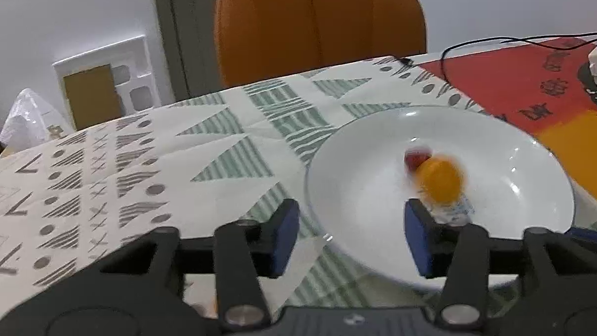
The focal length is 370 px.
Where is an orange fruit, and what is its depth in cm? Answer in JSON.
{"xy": [437, 176], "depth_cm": 26.5}
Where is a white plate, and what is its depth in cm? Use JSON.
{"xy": [357, 183], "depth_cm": 30.4}
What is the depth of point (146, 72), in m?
1.452
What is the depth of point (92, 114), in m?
1.342
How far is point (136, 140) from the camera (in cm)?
37.7
